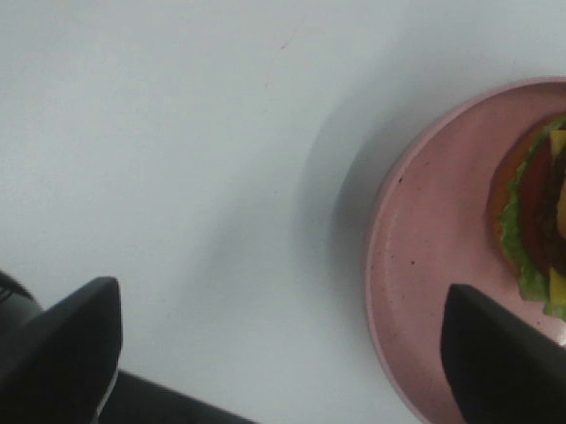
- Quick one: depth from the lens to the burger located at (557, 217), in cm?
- Its depth is about 23.3 cm.
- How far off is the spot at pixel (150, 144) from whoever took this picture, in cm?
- Estimated at 23.5 cm.
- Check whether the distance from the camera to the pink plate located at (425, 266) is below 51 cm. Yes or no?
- Yes
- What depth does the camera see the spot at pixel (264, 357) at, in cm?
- 25.6 cm, roughly.
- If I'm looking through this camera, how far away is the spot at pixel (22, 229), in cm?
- I'd say 23.2 cm.
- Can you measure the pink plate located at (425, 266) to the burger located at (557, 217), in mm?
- Around 66 mm.
